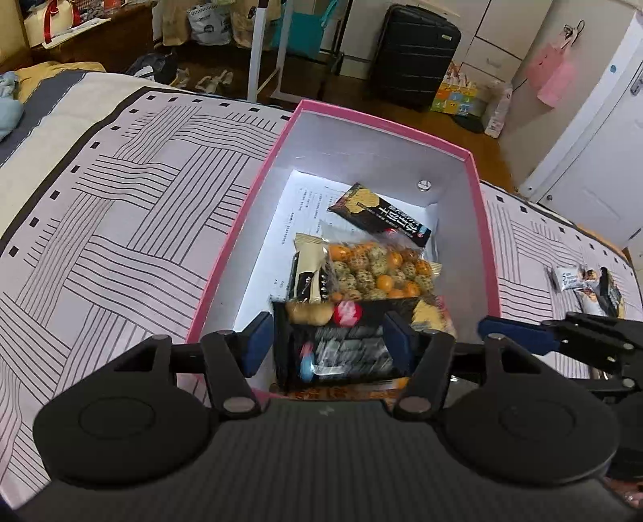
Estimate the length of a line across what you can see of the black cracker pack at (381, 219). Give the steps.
Actual size: about 11.8 cm
Opposite edges: (341, 195), (425, 245)
Apparent size = sqrt((425 - 341)^2 + (245 - 195)^2) = 98 px
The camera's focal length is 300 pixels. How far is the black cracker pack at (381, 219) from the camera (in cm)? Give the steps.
Depth = focal length * actual size / apparent size = 300 * 11.8 / 98 = 36.1 cm
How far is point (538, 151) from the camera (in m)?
1.13
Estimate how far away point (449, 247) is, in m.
0.31
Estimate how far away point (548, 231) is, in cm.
44.2
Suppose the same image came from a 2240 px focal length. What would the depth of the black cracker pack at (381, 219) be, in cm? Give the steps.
Depth = focal length * actual size / apparent size = 2240 * 11.8 / 98 = 269.7 cm
